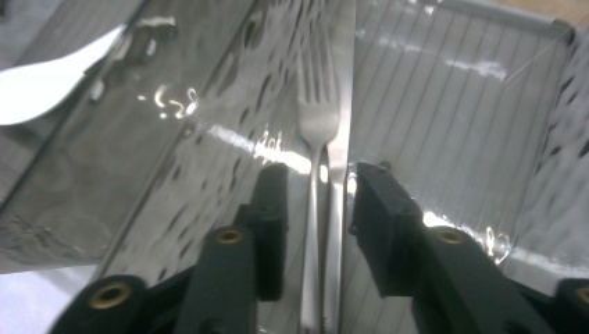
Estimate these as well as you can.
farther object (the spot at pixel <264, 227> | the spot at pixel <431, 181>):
The spot at pixel <431, 181>.
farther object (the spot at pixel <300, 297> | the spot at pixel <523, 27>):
The spot at pixel <523, 27>.
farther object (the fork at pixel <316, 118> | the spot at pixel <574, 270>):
The fork at pixel <316, 118>.
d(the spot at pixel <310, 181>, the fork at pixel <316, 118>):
3.9 cm.
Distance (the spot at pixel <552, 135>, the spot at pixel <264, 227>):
17.5 cm.
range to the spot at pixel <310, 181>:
16.9 cm.
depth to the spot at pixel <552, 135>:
16.1 cm.
